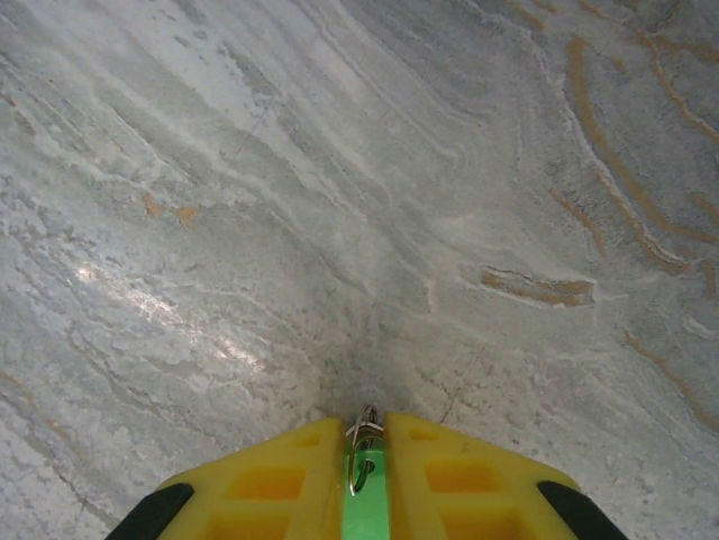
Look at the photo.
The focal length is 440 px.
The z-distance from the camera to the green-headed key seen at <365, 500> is 4.0 inches.
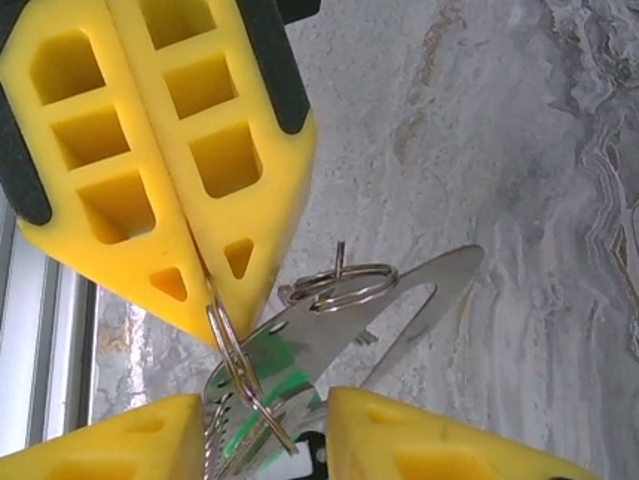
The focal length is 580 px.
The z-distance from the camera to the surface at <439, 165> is 12.4 inches.
